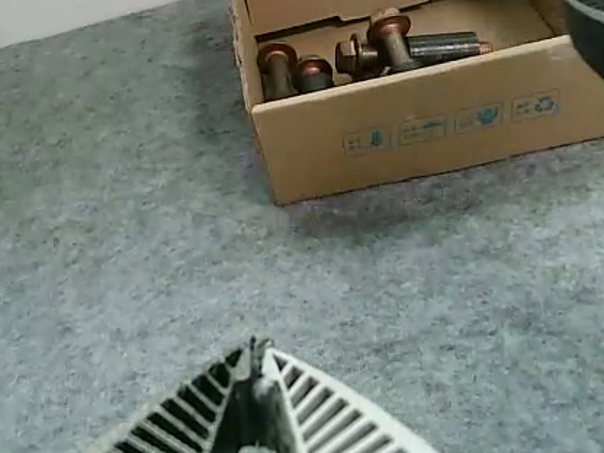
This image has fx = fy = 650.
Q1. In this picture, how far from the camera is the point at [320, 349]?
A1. 9.1 in

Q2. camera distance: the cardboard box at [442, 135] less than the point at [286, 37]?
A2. yes

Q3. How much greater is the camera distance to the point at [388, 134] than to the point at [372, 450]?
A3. 6.6 in

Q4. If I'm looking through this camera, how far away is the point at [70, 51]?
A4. 16.2 in

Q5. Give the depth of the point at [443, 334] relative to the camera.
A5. 8.9 in

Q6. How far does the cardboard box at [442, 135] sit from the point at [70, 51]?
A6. 10.1 in

